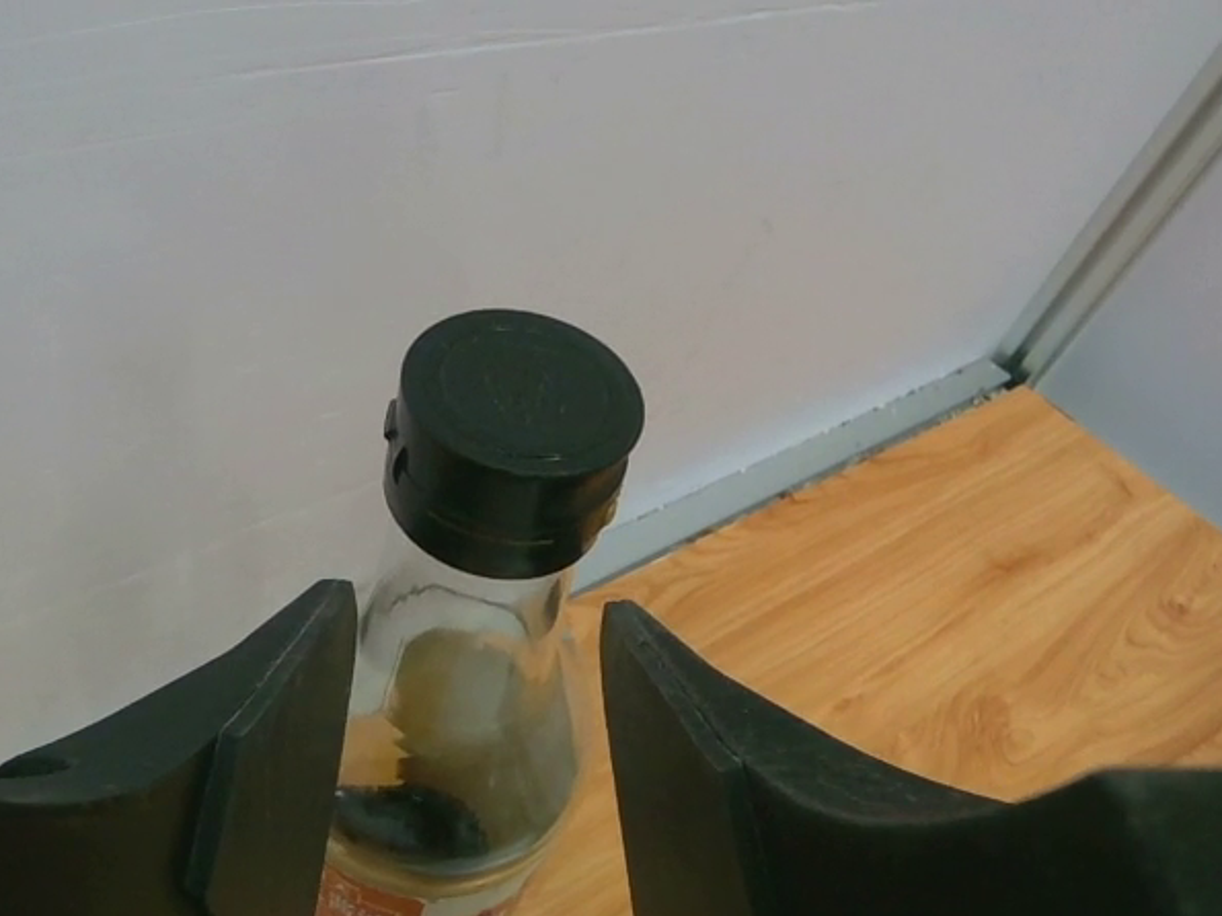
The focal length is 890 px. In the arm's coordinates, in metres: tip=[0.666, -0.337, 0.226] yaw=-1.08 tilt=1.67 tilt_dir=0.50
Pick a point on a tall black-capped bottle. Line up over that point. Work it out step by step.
Tall black-capped bottle: pixel (516, 415)
Where the gripper would land: (475, 612)
Error right in the image ≈ 0.000 m
Error up in the image ≈ -0.009 m (measured parallel to the ground, though from here the point appears above the landing spot)
Image right, in the arm's axes = (cos(yaw), sin(yaw)) = (cos(-1.08), sin(-1.08)) = (0.471, -0.882)
Image up, in the arm's axes = (-sin(yaw), cos(yaw)) = (0.882, 0.471)
Move = error right × image right + error up × image up = 0.000 × (0.471, -0.882) + (-0.009) × (0.882, 0.471) = (-0.008, -0.004) m
New position = tip + move = (0.666, -0.337) + (-0.008, -0.004) = (0.658, -0.341) m
Length of the move = √((-0.008)² + (-0.004)²) = 0.009 m
Lined up already (within 0.02 m)? 0.009 < 0.02, so yes
